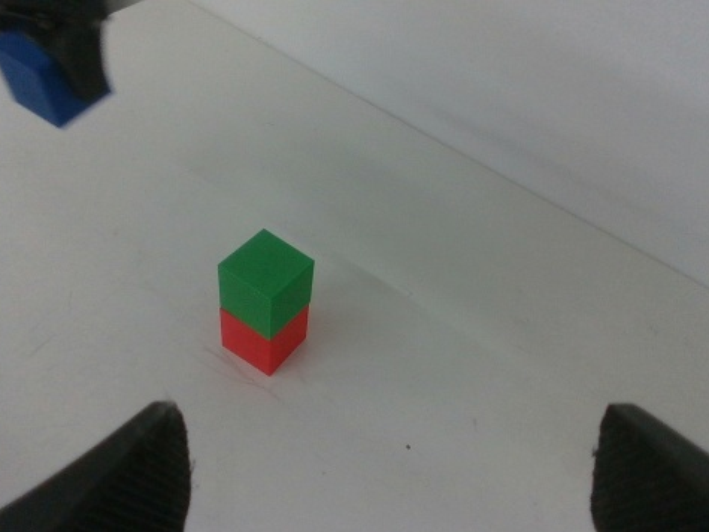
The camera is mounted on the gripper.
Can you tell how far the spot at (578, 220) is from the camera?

27.8 in

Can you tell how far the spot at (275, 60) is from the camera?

31.5 in

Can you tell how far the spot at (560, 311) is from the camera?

24.7 in

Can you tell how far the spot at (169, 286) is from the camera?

22.7 in

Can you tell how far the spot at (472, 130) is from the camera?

29.3 in

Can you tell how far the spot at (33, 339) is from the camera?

21.1 in

